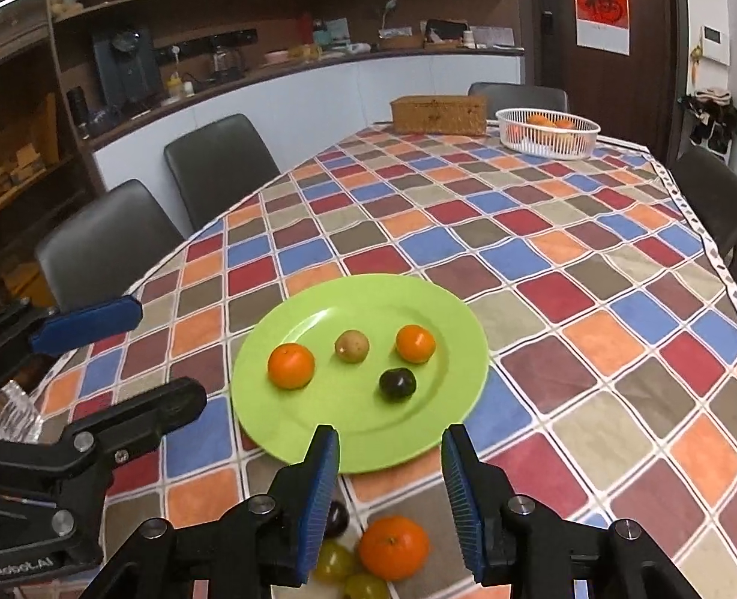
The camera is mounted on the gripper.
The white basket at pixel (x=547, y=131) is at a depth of 65.9 centimetres.
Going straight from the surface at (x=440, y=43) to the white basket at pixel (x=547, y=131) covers 142.5 centimetres.
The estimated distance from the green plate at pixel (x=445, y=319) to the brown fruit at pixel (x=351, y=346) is 8.9 centimetres.
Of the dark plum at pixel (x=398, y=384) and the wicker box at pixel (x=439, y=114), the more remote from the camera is the wicker box.
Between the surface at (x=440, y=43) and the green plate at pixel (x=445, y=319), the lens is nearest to the green plate at pixel (x=445, y=319).
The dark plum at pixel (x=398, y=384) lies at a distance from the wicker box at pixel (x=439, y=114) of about 86.2 centimetres.
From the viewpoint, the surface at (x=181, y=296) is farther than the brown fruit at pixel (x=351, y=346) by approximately 16.5 centimetres.
